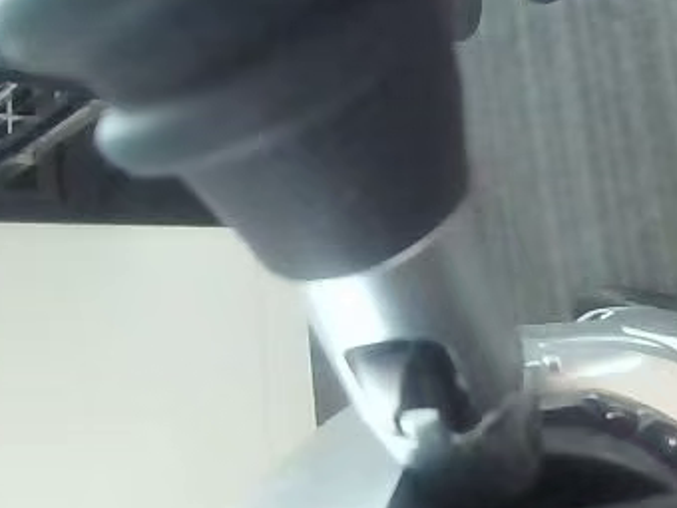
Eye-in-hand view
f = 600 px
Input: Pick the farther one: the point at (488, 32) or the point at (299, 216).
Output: point at (488, 32)
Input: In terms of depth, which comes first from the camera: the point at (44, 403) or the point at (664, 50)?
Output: point at (664, 50)
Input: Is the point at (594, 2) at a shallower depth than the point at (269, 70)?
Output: No.
